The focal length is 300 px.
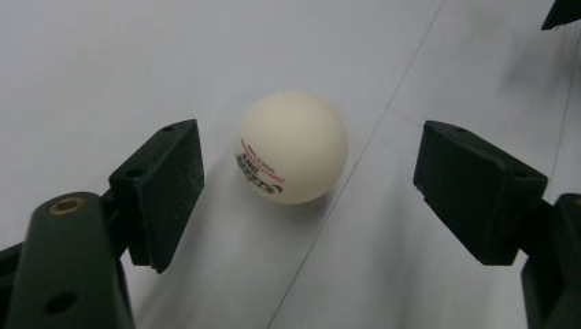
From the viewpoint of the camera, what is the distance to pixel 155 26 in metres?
0.14

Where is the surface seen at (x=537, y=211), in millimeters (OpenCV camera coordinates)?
(61, 12, 72)

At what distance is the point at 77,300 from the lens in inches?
1.84

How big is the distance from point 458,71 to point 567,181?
8.0 centimetres

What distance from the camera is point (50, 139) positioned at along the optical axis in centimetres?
11.1

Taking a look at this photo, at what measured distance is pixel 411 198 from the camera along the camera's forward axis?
0.13 m

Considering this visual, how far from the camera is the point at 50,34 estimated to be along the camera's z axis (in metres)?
0.13

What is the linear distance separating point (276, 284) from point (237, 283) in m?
0.01

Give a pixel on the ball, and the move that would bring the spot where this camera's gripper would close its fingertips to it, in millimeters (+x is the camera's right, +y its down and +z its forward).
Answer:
(293, 147), offset (-4, -1, -19)

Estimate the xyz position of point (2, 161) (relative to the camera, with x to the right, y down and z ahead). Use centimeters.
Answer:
(-10.3, -0.1, 10.5)

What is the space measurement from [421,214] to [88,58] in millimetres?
160

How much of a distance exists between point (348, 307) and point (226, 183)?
66mm

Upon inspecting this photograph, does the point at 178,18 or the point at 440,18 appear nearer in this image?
the point at 178,18

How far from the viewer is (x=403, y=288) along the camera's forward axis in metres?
0.12

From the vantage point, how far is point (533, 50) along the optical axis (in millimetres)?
192

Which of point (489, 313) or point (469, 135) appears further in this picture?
point (489, 313)

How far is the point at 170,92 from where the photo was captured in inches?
5.06

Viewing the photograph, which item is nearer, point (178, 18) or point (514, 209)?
point (514, 209)
